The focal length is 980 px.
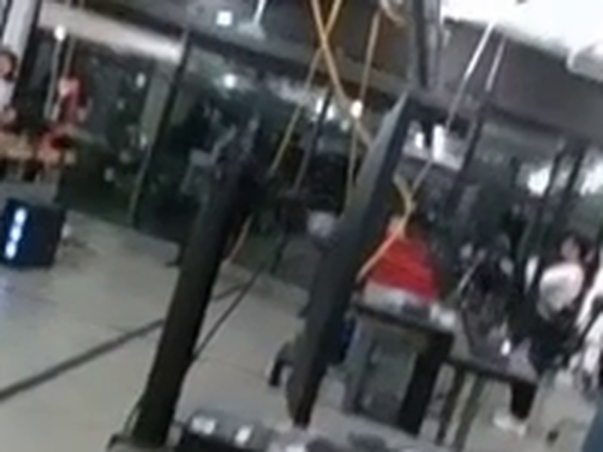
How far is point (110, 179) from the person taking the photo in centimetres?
619.8

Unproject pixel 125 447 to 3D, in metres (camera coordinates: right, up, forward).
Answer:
(-0.233, -0.297, 1.293)

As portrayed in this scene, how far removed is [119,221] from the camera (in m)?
6.240

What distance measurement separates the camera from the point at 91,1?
617.4 cm

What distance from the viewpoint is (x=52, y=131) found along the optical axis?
6.098 m

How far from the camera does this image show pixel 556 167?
5501mm

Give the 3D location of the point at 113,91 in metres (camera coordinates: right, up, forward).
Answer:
(-1.136, 0.798, 6.187)

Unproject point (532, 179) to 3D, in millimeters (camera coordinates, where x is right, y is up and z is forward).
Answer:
(1311, 255, 5516)

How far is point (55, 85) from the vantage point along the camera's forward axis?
609.7cm

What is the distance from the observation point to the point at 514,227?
5.485 meters

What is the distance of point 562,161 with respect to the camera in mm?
5505

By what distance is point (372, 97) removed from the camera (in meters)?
5.888
